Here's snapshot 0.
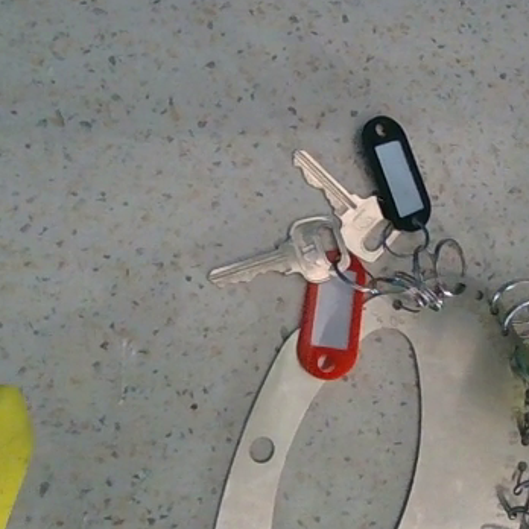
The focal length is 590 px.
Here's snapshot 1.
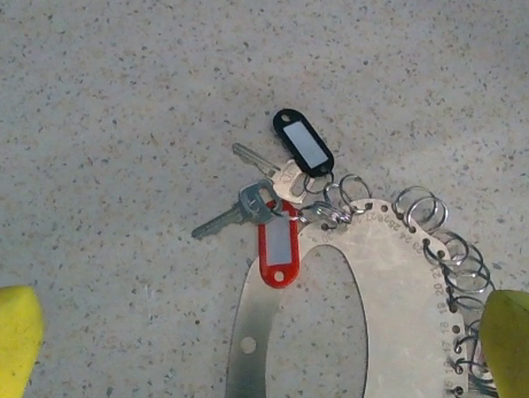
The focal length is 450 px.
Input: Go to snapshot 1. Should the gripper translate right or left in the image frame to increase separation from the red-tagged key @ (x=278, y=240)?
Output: Left
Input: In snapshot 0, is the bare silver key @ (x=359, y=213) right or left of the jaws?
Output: Right
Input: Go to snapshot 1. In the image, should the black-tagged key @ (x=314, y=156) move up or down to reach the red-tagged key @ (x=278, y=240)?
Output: Down
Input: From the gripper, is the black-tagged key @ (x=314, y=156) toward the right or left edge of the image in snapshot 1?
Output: Right
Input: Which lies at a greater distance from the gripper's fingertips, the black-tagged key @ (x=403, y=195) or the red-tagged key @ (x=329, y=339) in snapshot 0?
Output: The black-tagged key
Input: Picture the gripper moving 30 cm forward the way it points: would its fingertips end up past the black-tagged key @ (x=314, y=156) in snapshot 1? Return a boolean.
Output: True
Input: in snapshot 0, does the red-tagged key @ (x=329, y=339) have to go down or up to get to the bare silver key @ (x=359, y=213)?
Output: Up
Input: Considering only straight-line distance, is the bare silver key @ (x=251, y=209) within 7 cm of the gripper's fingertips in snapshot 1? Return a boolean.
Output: False
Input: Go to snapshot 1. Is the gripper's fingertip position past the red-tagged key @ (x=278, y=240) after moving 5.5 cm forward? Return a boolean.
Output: False
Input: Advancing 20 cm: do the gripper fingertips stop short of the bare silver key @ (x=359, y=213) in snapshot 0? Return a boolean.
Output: False
